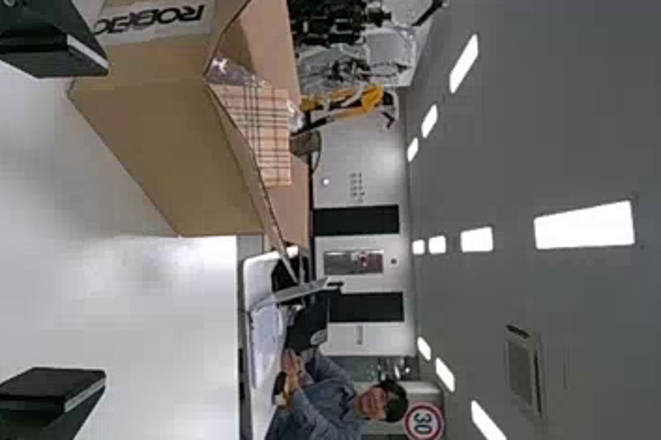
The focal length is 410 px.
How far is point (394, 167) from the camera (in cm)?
1037.7
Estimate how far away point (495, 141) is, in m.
4.59
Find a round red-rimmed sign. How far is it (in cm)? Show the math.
Pixel: (424, 422)
Endpoints: (405, 423), (442, 423)
Apparent size = 442 - 405 = 37 px
Actual size ≈ 42.9 cm
Distance = focal length · actual size / apparent size = 410 · 42.9 / 37 = 475.4 cm
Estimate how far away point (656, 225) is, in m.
2.24
